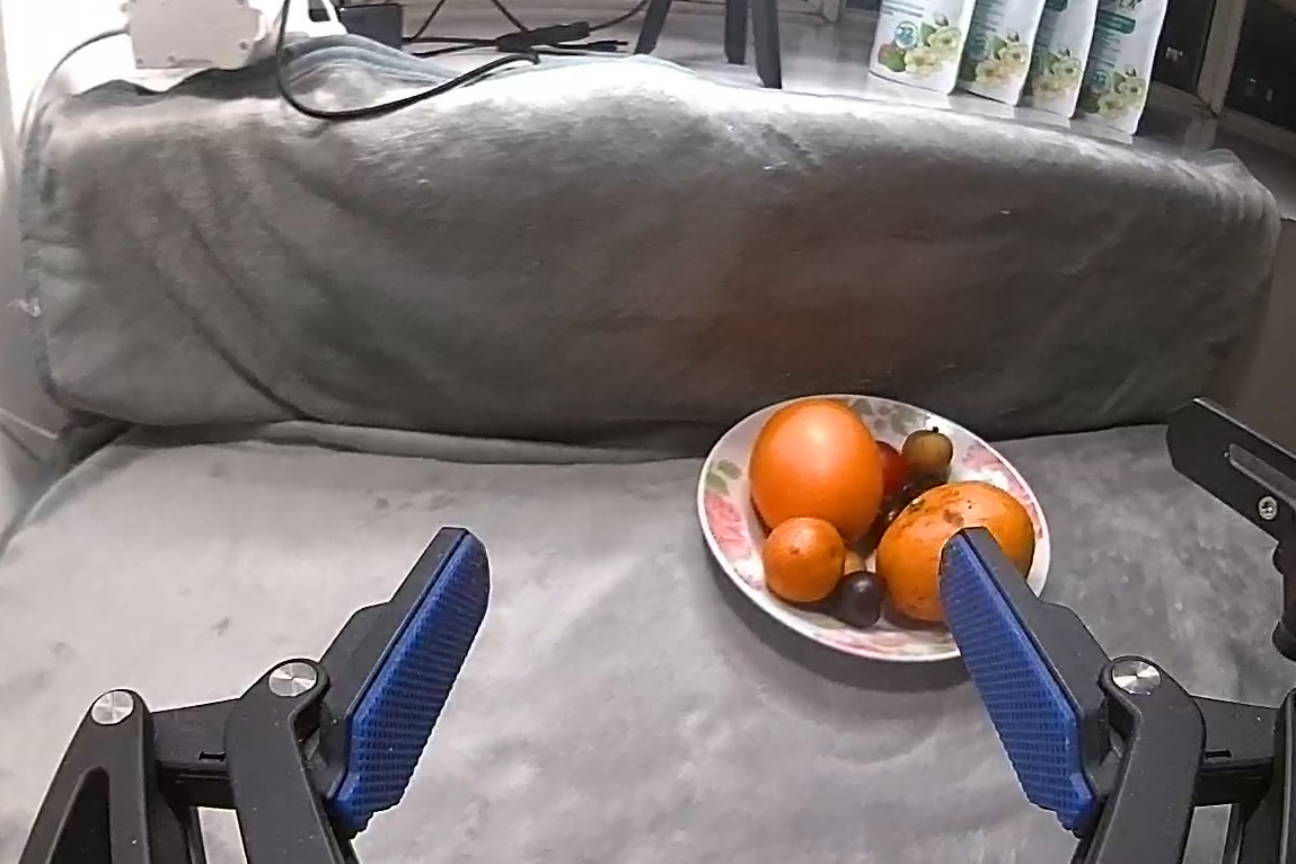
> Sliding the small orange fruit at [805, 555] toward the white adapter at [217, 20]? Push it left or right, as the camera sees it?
Left.
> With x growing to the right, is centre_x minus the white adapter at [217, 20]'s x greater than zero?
Yes.
